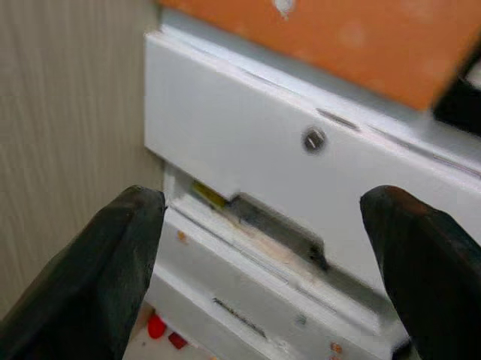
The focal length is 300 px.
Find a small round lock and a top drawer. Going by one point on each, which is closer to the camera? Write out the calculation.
Small round lock: pixel (314, 136), depth ≈ 26.0 cm
Top drawer: pixel (229, 127), depth ≈ 30.2 cm
Compare the depths: 26.0 < 30.2
Closer to the camera: small round lock
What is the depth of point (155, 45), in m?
0.297
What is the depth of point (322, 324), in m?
0.437
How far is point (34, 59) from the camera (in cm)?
22.6
